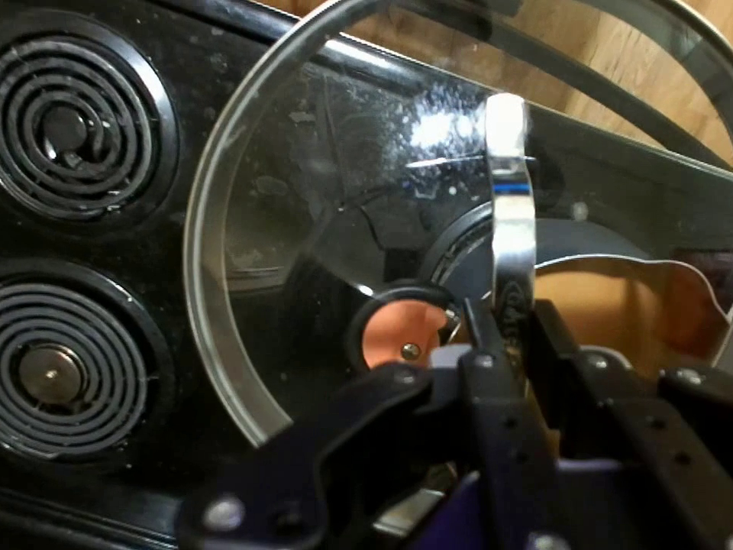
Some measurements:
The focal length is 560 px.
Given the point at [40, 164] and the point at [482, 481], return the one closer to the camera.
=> the point at [482, 481]
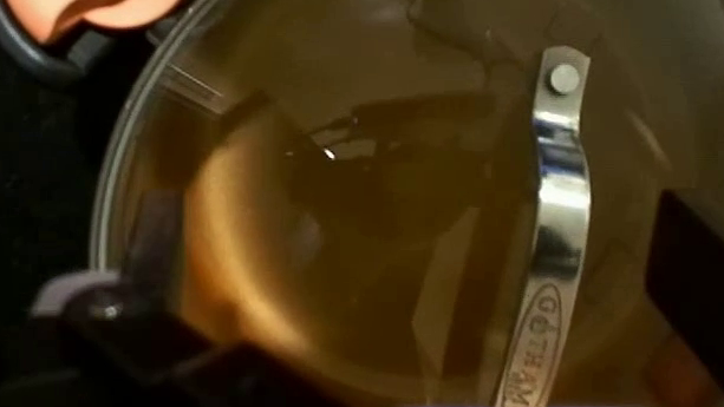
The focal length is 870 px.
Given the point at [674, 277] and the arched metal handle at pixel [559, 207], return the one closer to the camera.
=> the point at [674, 277]
